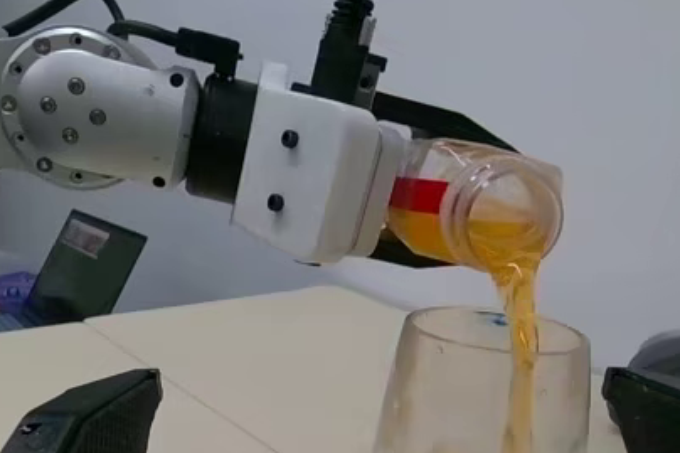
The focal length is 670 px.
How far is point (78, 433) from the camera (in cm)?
7.3
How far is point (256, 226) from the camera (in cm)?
20.3
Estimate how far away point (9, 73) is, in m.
0.211
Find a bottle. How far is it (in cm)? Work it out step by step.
Location: (465, 196)
Endpoints: (463, 265), (492, 147)
Span in pixels = √((492 − 463)² + (265 − 147)²) = 122 px
Real span ≈ 3.9 cm
Depth = focal length × real span ÷ span in pixels = 670 × 3.9 ÷ 122 = 21.4 cm
